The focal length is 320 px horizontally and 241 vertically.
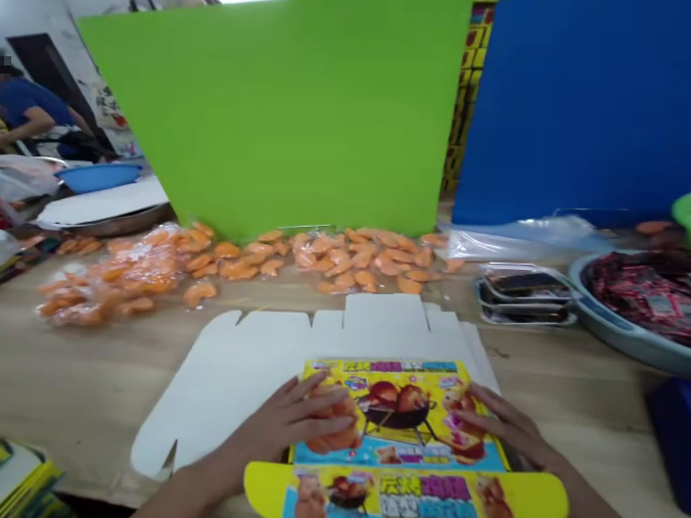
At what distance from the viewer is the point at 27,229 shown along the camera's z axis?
34.59 inches

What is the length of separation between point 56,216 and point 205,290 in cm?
59.1

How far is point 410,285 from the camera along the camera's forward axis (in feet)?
2.164

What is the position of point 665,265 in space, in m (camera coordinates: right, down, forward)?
(0.534, 0.009, 0.581)

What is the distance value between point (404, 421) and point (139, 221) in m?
0.931

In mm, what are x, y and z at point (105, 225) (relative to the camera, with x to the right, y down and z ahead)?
(-693, -130, 864)

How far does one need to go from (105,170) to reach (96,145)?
0.987m

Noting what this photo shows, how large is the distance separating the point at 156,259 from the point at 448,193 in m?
0.905

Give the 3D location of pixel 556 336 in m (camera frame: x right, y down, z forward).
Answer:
(0.333, 0.158, 0.556)

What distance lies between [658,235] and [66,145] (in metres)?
2.543

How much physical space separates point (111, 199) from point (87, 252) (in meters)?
0.218

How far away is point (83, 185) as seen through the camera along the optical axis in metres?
1.032

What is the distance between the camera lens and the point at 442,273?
2.241ft

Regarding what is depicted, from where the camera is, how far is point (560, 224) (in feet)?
2.726

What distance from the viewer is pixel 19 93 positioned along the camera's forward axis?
4.435 ft

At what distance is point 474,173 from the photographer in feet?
2.483

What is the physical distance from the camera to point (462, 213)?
0.841 metres

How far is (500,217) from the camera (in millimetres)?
834
